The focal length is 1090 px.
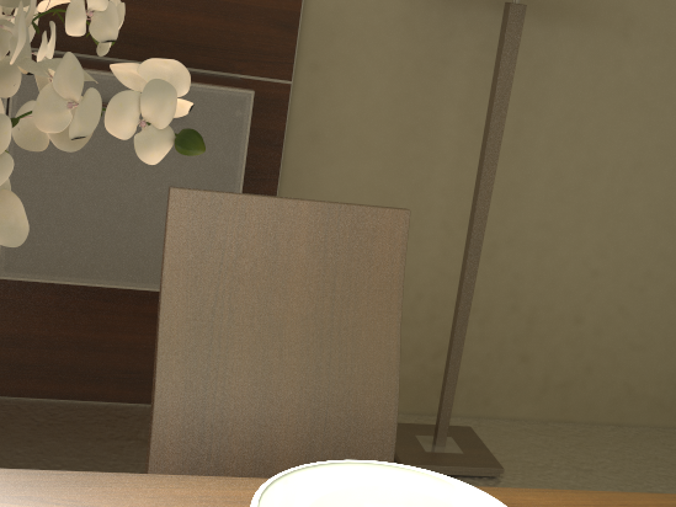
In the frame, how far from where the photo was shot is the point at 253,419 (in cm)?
153

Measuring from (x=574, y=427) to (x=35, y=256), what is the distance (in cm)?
191

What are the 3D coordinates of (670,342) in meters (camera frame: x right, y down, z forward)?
(1.15, 0.31, 3.77)

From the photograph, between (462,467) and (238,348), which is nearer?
(238,348)

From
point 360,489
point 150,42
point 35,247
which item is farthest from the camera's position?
point 150,42

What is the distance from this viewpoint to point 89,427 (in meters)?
3.17

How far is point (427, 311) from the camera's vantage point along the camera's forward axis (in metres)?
3.55

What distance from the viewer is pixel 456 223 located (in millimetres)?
3492

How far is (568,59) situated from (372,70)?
2.09 ft

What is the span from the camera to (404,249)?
1.61m

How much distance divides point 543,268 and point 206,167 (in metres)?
1.27

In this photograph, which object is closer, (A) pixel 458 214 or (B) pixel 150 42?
(B) pixel 150 42

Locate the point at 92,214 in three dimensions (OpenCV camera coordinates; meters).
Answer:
(-0.64, -0.10, 2.87)

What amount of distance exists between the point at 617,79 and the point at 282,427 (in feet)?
7.58

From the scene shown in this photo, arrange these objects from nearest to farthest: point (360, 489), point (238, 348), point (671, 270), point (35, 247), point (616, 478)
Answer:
point (360, 489) → point (238, 348) → point (35, 247) → point (616, 478) → point (671, 270)

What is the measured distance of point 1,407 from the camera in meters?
3.22

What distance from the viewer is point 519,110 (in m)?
3.44

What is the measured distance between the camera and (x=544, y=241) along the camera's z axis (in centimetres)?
357

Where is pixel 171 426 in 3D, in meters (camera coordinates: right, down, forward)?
(-0.23, 0.24, 1.50)

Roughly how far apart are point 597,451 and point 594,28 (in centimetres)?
136

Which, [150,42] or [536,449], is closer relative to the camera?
[150,42]

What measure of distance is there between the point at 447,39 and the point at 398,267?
1.87 m

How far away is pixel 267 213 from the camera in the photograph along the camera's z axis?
1552 millimetres
